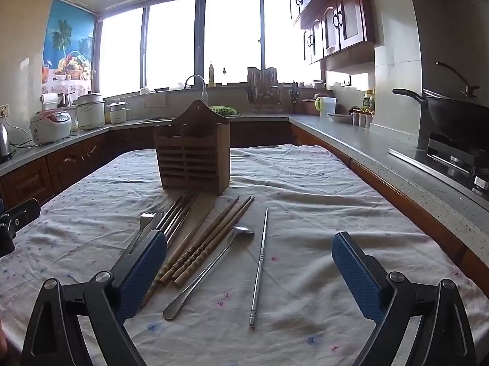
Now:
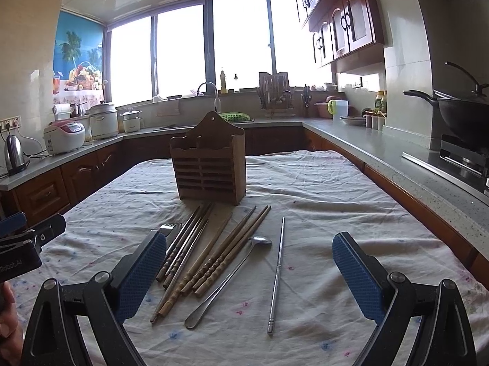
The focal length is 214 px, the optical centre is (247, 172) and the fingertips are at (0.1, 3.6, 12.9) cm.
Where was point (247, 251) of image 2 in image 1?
[229, 240]
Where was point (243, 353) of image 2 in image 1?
[224, 347]
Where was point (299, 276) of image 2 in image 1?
[282, 267]
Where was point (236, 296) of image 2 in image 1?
[217, 286]
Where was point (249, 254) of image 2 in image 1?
[231, 244]
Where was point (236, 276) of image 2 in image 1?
[217, 266]
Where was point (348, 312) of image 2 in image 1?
[334, 305]
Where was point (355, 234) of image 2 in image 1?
[341, 226]
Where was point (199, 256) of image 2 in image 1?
[179, 245]
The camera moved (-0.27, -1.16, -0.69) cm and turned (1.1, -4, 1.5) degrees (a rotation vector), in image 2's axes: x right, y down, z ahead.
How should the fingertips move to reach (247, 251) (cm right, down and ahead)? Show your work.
Match in image 1: (229, 240)
Lens distortion: small
With the camera's turn undone = (229, 240) rotated by (-1.1, 4, -1.5) degrees = (246, 245)
Disparity in y = 245 - 251 = -6 px, too small to triangulate
Estimated depth ≈ 28.4 cm
Right of the camera ≈ 0.0 cm
Down from the camera ≈ 11.0 cm
From the fingertips = (right, down, depth) - fingertips = (0.0, 11.0, 28.4) - (0.1, 3.6, 12.9) = (-0.1, 7.4, 15.5) cm
If I closed now, would that point be between the fingertips? no
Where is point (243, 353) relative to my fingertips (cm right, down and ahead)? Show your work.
Match in image 1: (224, 347)
Lens distortion: too large to triangulate
Estimated depth ≈ 13.6 cm
Right of the camera ≈ -0.4 cm
Down from the camera ≈ 15.9 cm
From the fingertips = (right, down, depth) - fingertips = (-0.4, 15.9, 13.6) - (0.1, 3.6, 12.9) = (-0.5, 12.3, 0.7) cm
If I closed now, would that point be between the fingertips? no
